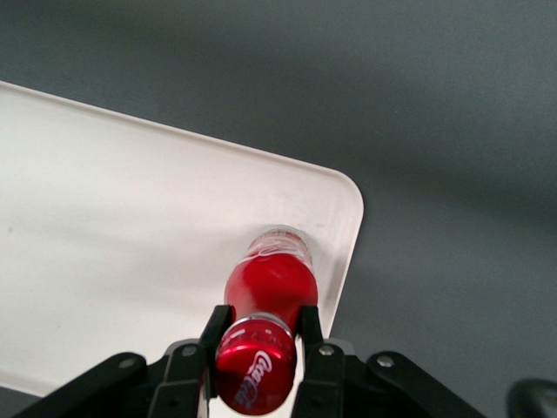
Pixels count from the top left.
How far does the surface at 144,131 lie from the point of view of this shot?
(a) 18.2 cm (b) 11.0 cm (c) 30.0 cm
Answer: (c)
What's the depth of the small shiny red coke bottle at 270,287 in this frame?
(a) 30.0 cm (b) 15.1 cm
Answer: (b)
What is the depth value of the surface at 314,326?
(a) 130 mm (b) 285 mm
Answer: (a)
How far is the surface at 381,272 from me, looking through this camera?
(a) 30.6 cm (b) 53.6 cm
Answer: (a)
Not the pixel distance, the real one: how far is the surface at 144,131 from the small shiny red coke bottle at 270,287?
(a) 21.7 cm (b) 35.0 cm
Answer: (a)
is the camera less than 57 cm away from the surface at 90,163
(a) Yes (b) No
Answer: (a)
